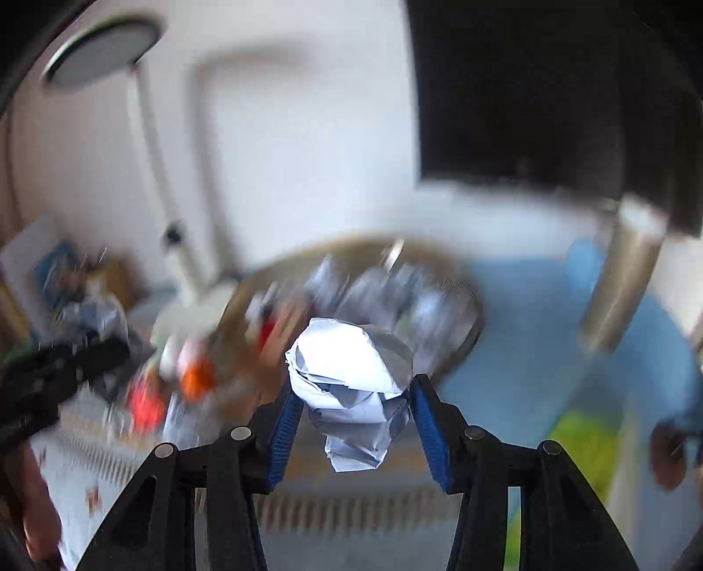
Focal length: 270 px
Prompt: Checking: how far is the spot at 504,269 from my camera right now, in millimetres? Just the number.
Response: 401

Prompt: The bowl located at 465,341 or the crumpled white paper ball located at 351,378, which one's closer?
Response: crumpled white paper ball

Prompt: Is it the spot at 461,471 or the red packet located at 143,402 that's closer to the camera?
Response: spot at 461,471

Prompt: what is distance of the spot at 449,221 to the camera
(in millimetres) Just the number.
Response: 376

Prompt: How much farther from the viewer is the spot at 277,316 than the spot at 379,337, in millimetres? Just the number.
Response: 172

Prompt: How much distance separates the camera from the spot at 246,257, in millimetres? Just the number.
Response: 441

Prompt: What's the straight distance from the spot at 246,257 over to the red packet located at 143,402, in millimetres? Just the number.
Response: 293

